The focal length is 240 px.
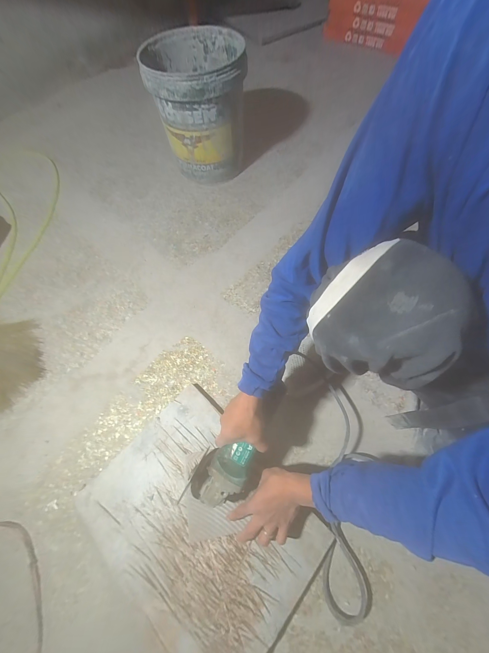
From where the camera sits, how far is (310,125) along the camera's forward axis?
112.8cm

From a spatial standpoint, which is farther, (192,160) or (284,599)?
(192,160)

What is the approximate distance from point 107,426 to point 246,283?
52.5 cm

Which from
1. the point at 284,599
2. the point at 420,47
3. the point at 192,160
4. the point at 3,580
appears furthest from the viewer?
the point at 192,160

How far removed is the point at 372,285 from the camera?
18.3 centimetres

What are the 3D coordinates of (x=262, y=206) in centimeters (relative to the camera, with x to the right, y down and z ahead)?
(6.7, -44.3, 87.6)

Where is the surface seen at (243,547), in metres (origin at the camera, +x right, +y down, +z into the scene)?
(-0.002, 0.417, 0.447)

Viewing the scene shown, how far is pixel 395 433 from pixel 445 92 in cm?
58.4

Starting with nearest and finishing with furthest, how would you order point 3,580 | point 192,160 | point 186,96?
point 3,580, point 186,96, point 192,160

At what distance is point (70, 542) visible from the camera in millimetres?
482

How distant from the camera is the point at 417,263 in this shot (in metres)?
0.18

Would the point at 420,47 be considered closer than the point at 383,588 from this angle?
Yes

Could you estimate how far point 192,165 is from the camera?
828mm

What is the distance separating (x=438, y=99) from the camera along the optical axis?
151 millimetres

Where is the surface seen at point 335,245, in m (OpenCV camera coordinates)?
(0.103, -0.091, 0.268)

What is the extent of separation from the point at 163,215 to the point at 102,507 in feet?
2.81

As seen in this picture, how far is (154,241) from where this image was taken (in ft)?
2.63

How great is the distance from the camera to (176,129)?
731 mm

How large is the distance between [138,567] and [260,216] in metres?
0.97

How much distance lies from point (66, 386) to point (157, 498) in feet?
1.21

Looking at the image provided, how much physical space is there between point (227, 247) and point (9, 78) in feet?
4.25

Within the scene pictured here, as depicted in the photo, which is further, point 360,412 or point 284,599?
point 360,412

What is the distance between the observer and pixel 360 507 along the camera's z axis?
303 millimetres
